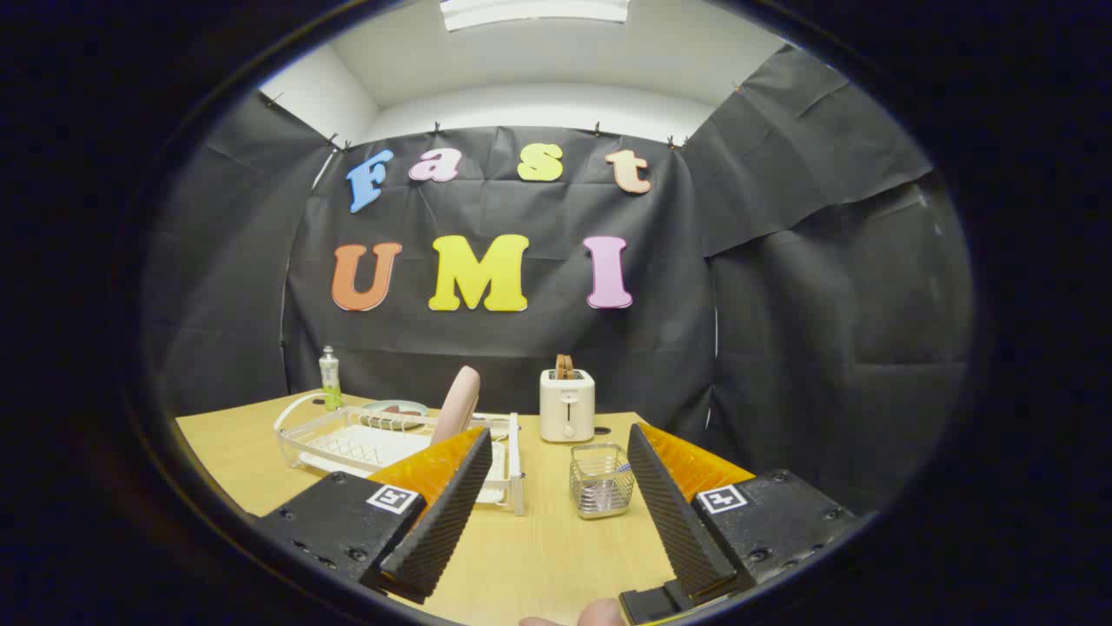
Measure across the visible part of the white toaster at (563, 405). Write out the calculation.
True span ≈ 11.6 cm
Endpoints: (539, 405), (594, 405)
Span in the image = 594 − 539 = 55 px
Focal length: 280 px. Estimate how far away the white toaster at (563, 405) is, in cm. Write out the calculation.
Distance = focal length × true span ÷ span in the image = 280 × 11.6 ÷ 55 = 59.1 cm
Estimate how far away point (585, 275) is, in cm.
96.0
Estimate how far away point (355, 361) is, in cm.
82.3
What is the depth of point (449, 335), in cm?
88.5
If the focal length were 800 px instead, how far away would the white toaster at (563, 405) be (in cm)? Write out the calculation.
Distance = focal length × true span ÷ span in the image = 800 × 11.6 ÷ 55 = 168.7 cm
